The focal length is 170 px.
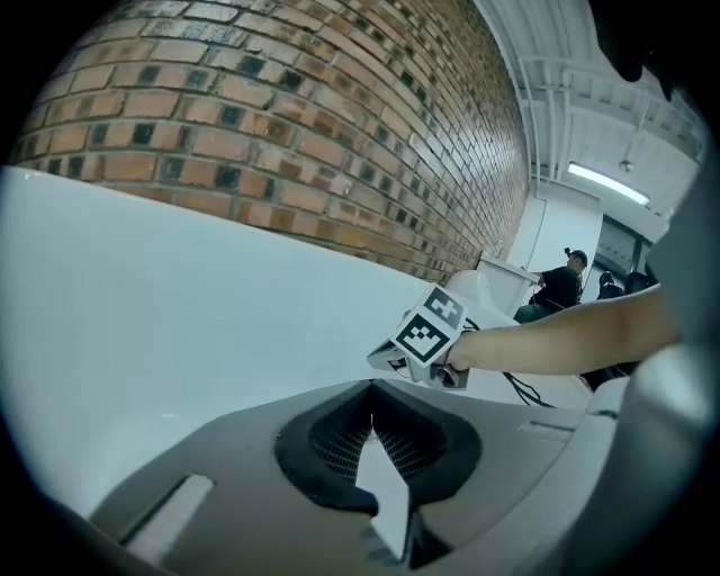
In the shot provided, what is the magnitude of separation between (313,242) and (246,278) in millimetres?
177

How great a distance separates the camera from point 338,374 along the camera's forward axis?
49.9 cm

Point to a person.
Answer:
(560, 286)

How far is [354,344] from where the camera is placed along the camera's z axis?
506 mm

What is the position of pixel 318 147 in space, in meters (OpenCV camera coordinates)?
(-0.095, -0.304, 0.300)

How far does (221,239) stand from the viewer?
24.0 cm

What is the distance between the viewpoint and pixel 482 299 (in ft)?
2.353

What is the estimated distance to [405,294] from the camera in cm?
54.9

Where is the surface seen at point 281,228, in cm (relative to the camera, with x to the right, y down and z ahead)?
(-17.7, -13.2, 34.1)

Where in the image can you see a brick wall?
(281,123)

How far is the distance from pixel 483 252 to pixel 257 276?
1556 mm

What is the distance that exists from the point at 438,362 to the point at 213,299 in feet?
1.295

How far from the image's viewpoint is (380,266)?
496mm

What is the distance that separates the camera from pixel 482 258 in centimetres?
123.8

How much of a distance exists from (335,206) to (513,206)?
7.341ft

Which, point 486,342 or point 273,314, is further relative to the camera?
point 273,314

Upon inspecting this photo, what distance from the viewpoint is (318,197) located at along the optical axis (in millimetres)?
357

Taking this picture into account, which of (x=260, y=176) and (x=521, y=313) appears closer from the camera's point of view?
(x=260, y=176)

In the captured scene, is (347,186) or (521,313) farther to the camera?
(521,313)
